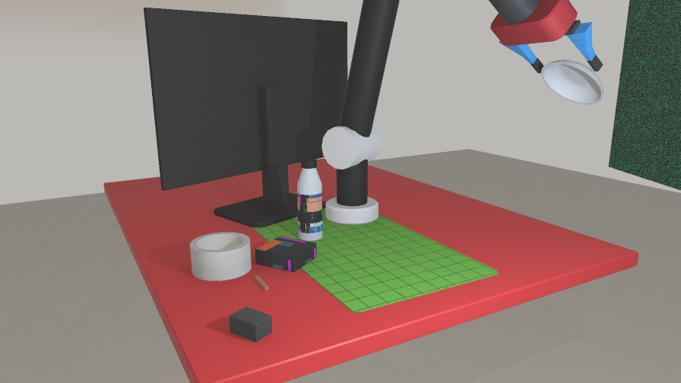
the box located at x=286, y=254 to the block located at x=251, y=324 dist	8.6in
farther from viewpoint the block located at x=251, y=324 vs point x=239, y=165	point x=239, y=165
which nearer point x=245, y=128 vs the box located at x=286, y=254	the box located at x=286, y=254
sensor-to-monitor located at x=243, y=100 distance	41.7in
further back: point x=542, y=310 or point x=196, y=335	point x=542, y=310
